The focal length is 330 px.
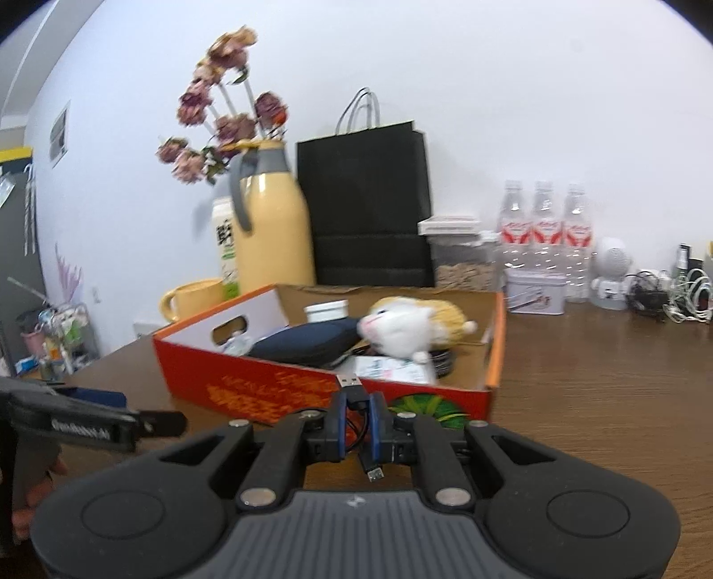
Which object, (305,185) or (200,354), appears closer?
(200,354)

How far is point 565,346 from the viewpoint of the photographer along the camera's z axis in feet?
1.22

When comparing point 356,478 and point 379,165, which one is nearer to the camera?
point 356,478

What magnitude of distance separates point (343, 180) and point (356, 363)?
1.403 feet

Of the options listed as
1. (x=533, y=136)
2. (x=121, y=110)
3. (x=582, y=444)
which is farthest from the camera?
(x=121, y=110)

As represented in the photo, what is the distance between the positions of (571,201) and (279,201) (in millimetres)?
533

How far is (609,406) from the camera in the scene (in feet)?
0.79

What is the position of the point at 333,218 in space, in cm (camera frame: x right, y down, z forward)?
(-4.6, -19.7, 61.5)

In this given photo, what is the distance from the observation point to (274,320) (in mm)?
485

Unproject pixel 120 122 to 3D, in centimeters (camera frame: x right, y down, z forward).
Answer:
(-95.2, -80.0, 89.2)

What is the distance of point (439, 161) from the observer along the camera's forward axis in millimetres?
597

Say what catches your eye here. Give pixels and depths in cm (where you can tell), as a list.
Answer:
- short black USB cable (357,401)
- box (250,379): 24.9 cm

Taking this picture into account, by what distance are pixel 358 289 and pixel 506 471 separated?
0.39 meters

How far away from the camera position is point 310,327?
11.46 inches

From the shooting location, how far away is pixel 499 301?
0.33 m

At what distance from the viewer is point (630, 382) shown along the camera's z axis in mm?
267

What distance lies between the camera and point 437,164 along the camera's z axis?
1.973 feet

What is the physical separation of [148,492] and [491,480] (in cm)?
7.4
